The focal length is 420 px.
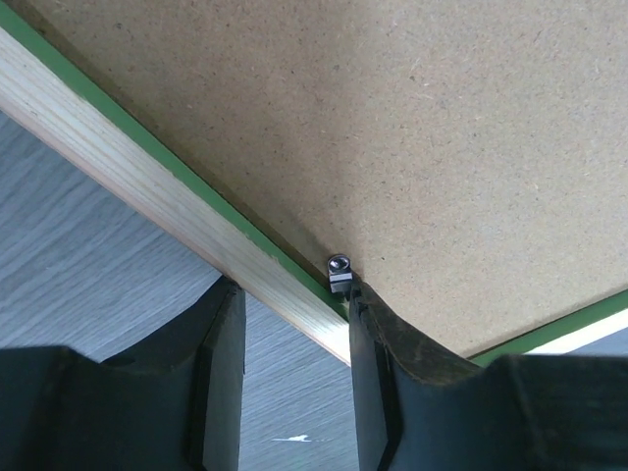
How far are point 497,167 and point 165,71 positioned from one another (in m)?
0.098

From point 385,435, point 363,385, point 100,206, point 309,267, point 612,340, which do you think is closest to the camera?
point 385,435

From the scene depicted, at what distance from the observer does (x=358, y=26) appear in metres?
0.097

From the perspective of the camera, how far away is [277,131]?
11.3 cm

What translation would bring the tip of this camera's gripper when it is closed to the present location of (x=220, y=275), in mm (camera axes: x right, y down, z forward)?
(-30, -4, 4)

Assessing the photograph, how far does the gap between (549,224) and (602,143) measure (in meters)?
0.032

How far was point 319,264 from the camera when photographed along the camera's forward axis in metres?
0.150

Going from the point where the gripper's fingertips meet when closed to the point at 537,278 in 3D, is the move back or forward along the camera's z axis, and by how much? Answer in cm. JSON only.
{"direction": "forward", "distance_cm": 2.2}

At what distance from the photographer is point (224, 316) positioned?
106 millimetres

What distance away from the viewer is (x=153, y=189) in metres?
0.113

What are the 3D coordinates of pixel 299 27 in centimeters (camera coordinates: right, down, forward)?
(-0.3, -4.7, 9.6)

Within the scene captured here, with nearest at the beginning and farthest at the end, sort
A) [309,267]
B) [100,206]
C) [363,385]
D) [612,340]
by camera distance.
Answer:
[363,385] < [100,206] < [309,267] < [612,340]

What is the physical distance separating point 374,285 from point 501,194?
2.17 inches

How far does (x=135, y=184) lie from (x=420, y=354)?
0.271 ft

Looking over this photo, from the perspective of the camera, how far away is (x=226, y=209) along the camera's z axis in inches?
4.90

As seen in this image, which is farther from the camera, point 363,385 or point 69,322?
point 69,322

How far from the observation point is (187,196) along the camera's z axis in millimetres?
116

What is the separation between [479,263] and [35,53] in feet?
0.490

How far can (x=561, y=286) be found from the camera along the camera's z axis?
177 mm

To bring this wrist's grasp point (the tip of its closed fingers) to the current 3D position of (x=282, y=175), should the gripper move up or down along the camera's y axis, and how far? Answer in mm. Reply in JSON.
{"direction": "up", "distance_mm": 36}

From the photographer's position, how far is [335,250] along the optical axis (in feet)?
0.479

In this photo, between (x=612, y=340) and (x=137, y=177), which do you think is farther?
(x=612, y=340)

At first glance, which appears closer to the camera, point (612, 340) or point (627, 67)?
point (627, 67)

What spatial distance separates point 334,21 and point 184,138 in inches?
1.88

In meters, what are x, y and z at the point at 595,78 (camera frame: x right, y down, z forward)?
(0.076, -0.042, 0.114)

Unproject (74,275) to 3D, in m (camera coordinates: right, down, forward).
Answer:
(-0.083, 0.014, 0.145)

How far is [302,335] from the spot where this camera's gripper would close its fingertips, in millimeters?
42
